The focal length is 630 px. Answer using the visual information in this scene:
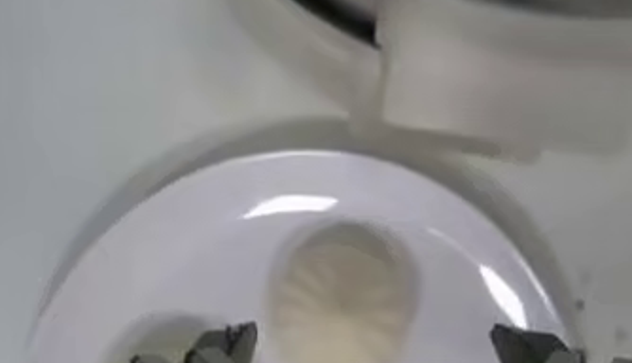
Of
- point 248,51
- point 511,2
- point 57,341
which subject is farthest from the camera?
point 248,51

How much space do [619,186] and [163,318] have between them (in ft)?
0.939

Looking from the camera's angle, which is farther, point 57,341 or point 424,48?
point 57,341

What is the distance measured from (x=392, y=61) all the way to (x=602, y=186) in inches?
9.81

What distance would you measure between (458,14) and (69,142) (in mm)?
267

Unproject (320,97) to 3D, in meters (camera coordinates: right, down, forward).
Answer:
(0.003, -0.051, 0.383)

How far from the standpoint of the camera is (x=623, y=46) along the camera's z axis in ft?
0.613

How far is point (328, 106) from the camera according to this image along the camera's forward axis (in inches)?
15.06

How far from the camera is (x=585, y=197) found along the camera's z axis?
381 mm

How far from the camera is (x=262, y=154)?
1.152 feet

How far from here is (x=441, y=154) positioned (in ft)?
1.249

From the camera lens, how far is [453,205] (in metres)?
0.360

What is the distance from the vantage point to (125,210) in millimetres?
369

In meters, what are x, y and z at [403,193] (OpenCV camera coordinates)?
(0.051, 0.007, 0.360)

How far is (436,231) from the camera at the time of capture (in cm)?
36.2

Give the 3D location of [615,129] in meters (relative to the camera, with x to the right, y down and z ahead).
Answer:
(0.094, -0.016, 0.191)

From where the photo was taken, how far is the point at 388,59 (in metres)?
0.194

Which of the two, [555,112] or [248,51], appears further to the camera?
[248,51]

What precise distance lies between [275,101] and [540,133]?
21.5 cm

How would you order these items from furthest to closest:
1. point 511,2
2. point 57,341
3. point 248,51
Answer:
point 248,51 > point 57,341 > point 511,2

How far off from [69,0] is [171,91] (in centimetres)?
8.3

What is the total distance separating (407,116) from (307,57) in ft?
0.668

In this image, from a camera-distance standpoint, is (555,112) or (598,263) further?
(598,263)
